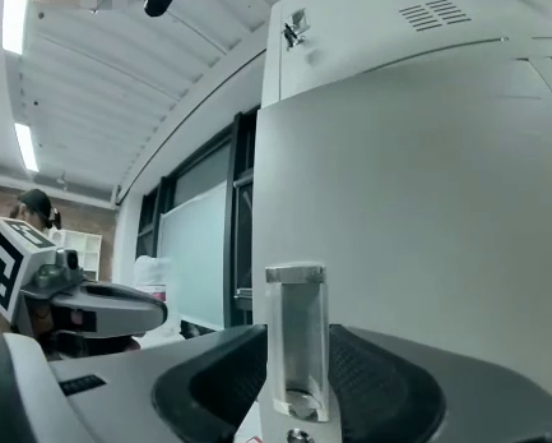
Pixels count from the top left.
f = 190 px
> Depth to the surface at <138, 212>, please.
approximately 306.9cm
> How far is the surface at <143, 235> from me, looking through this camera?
approximately 286.6cm
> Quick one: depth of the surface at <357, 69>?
approximately 15.9cm
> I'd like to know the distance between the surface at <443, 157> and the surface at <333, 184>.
approximately 8.4cm
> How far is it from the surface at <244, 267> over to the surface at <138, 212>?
approximately 285.8cm
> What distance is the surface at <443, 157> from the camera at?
approximately 10.1cm
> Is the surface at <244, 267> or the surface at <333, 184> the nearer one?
the surface at <333, 184>
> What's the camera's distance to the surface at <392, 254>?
approximately 11.3cm
